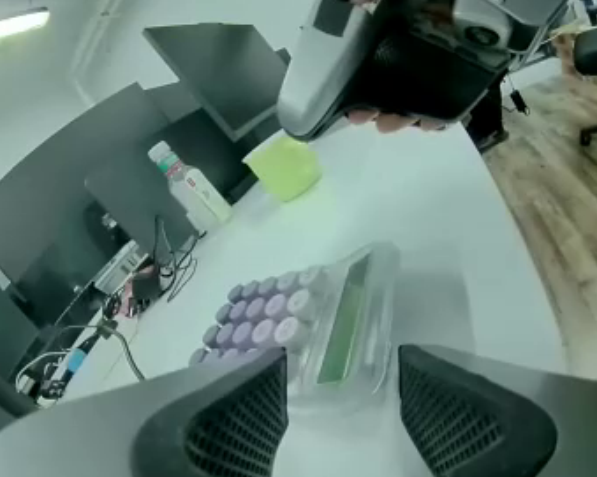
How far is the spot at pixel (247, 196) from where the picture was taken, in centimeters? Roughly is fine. 62 cm
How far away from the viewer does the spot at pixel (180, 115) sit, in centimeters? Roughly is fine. 82 cm
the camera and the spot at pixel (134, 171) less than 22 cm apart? No
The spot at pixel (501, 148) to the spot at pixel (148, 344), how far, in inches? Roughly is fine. 72 in
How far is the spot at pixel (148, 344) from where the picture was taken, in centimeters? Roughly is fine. 34 cm
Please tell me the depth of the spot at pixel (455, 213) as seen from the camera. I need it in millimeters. 159 mm
